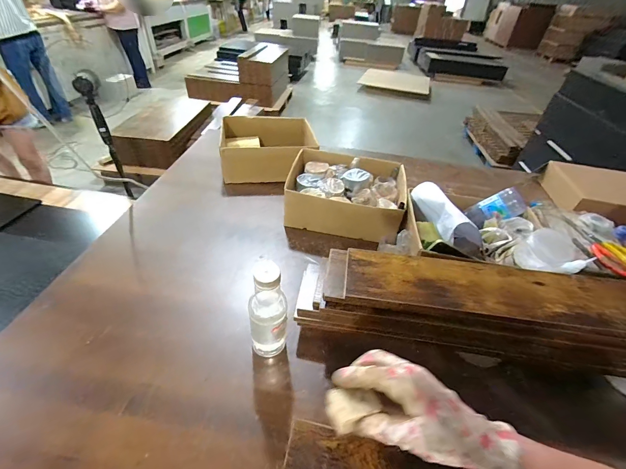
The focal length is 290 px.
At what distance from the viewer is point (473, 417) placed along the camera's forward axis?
10.39 inches

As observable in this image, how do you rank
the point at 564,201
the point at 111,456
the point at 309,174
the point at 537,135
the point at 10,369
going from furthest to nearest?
the point at 537,135 → the point at 564,201 → the point at 309,174 → the point at 10,369 → the point at 111,456

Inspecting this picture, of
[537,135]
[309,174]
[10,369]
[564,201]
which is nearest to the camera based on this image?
[10,369]

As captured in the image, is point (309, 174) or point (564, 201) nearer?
point (309, 174)

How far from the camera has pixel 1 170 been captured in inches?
66.51

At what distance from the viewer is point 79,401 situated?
462 mm

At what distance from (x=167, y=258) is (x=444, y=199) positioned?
66.2 cm

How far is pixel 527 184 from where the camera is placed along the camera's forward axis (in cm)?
105.6

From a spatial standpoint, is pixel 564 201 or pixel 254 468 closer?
pixel 254 468

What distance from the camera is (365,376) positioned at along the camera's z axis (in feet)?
0.96

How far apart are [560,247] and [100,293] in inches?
37.99

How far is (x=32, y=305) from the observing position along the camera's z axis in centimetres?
56.2

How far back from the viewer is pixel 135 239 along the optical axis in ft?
2.39

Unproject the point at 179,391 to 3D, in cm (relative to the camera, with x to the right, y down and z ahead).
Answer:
(-22.3, 26.3, 48.7)

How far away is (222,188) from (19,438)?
0.67 metres

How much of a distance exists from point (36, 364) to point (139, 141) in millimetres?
1968

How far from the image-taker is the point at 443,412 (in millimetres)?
259

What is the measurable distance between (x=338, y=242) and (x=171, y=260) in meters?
0.41

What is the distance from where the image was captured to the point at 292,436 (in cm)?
31.9

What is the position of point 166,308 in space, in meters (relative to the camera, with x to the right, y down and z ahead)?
(-0.306, 0.154, 0.606)

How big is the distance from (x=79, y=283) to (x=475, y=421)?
73.0 centimetres

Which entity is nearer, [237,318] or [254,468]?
[254,468]

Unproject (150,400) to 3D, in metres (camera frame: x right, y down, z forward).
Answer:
(-0.266, 0.272, 0.477)
